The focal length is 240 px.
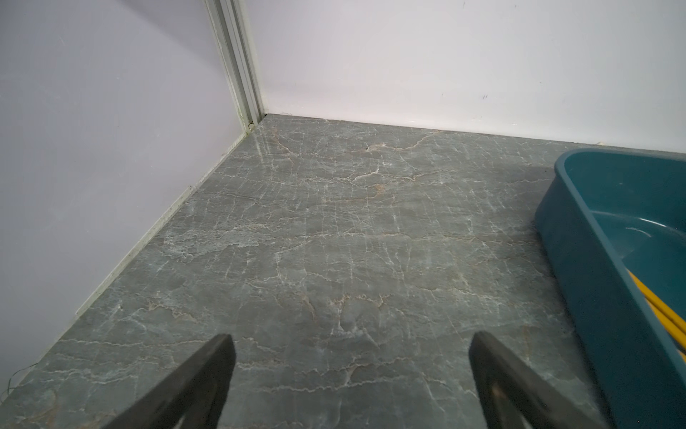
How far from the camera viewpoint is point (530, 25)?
0.319 m

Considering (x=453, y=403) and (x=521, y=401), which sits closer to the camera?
(x=521, y=401)

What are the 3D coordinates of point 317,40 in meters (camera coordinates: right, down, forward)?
(-0.046, -0.246, 0.373)

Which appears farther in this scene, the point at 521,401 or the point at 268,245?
the point at 268,245

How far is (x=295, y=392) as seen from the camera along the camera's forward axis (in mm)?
159

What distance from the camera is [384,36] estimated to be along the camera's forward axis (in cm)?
35.4

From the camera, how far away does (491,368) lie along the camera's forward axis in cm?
7.9

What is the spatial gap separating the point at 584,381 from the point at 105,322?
35.1cm

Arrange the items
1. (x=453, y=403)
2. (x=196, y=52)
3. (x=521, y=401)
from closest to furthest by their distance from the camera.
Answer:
(x=521, y=401), (x=453, y=403), (x=196, y=52)

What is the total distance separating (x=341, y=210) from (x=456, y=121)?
275 mm

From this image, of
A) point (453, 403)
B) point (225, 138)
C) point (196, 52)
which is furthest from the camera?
point (225, 138)

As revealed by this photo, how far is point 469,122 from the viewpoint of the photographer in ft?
1.329

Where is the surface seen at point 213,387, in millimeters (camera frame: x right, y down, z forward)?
(-44, 54, 79)

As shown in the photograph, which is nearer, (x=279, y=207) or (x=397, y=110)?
(x=279, y=207)

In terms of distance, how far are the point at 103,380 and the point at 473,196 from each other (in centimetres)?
35.7

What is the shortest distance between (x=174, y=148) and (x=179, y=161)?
0.050 feet

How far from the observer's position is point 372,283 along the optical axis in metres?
0.210

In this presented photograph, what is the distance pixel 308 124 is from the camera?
40.4 cm

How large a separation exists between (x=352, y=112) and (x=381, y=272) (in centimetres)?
30.2

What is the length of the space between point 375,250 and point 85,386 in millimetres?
229

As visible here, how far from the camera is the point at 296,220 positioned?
0.260 meters

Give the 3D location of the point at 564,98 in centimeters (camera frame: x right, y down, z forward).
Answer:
(32.6, -15.8, 36.1)

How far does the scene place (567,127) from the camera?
38.4cm
